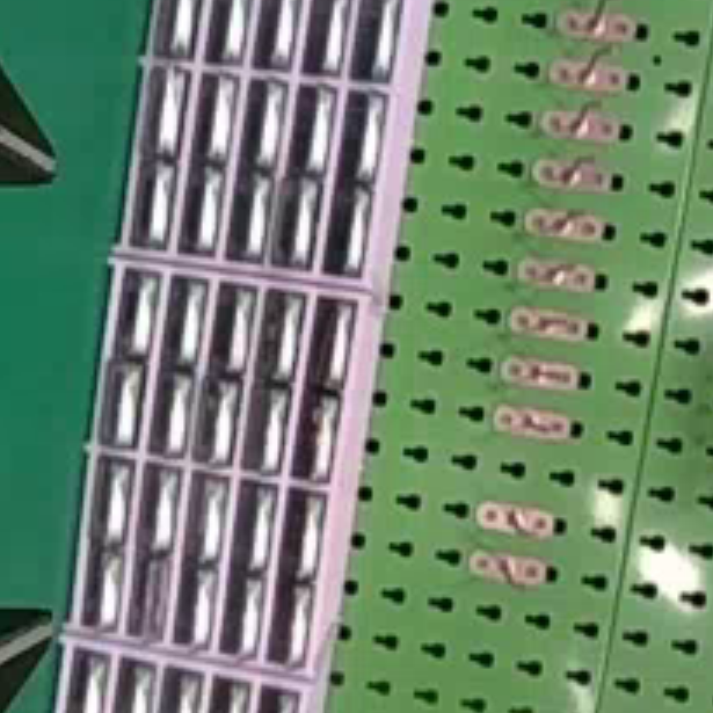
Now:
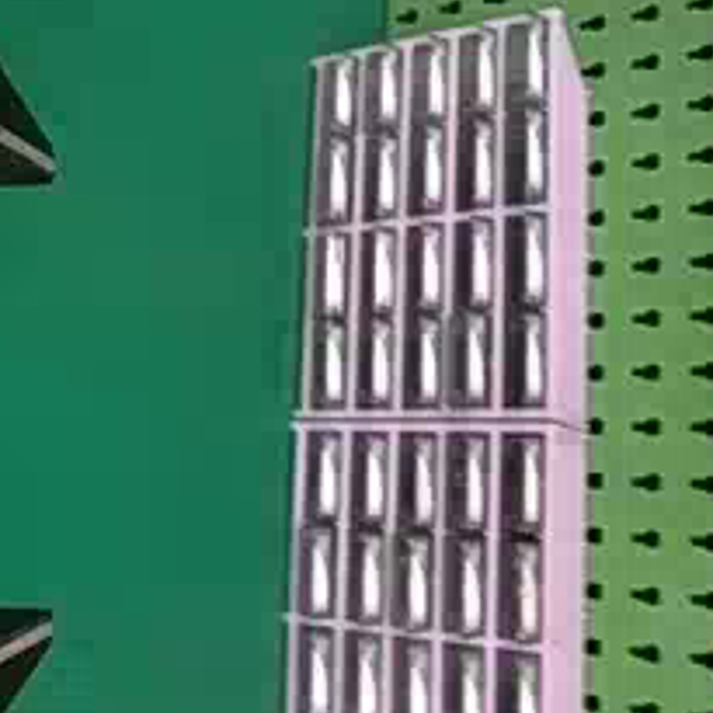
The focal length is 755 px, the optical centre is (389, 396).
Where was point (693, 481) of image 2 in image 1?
[470, 361]
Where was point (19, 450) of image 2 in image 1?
out of view
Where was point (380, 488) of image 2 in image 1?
[196, 333]
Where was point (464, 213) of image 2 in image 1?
[310, 77]
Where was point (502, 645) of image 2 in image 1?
[295, 485]
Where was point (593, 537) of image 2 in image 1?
[378, 400]
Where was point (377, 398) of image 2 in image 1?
[201, 245]
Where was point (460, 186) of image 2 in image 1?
[310, 48]
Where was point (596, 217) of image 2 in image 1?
[424, 106]
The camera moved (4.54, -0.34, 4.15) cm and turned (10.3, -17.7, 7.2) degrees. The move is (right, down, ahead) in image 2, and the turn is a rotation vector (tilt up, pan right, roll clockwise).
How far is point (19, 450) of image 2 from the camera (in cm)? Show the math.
In image 1: out of view, so can't triangulate
Estimated depth ≈ 38.5 cm
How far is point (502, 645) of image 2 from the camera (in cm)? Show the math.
In image 1: (295, 485)
Lens distortion: small
With the camera's turn undone = (295, 485) rotated by (-10.3, 17.7, -7.2) degrees = (553, 627)
Parallax in x = 553 − 502 = 51 px
Pixels from centre = 553 − 389 = 164 px
Depth = (focal length × move right − pixels from centre × move ahead) ÷ parallax = (755 × 4.54 − 164 × 4.15) ÷ 51 = (3427.7 − 680.6) ÷ 51 = 2747.1 ÷ 51 = 53.9 cm
